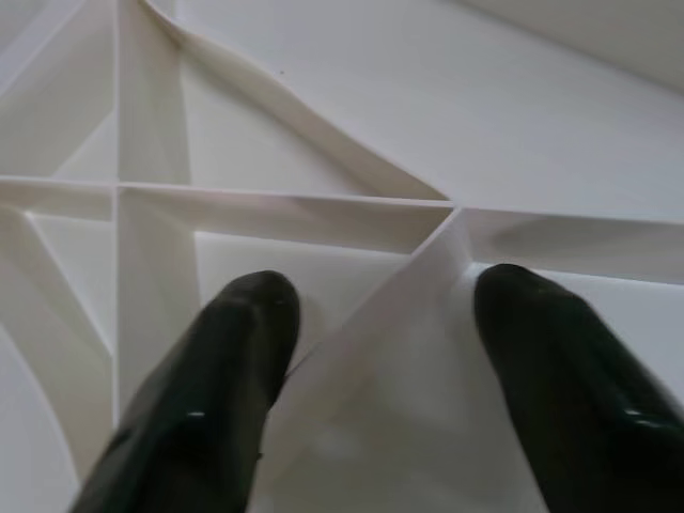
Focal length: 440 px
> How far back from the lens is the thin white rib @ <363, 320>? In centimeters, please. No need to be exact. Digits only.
10
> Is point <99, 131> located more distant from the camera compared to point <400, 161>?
yes
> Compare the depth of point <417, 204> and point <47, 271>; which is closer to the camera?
point <417, 204>
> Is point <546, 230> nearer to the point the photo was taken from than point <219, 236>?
yes
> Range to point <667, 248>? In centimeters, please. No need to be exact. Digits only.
9
